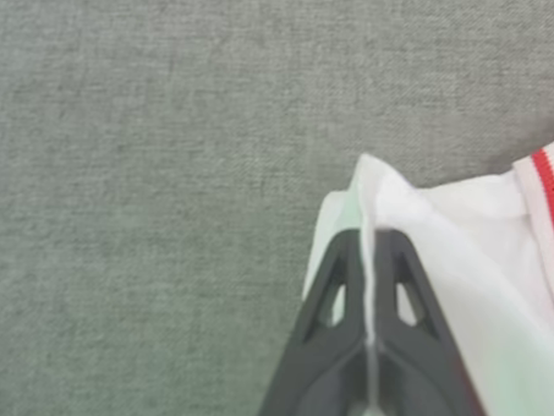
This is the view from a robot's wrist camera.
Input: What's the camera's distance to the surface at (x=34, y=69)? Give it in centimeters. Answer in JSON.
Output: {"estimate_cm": 16.4}
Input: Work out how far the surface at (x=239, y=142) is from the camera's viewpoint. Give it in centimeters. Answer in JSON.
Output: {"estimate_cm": 15.4}
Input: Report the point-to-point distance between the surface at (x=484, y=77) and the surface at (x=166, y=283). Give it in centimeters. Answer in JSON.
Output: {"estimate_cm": 9.6}
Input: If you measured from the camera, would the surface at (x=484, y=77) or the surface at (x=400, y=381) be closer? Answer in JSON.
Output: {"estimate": "surface at (x=400, y=381)"}
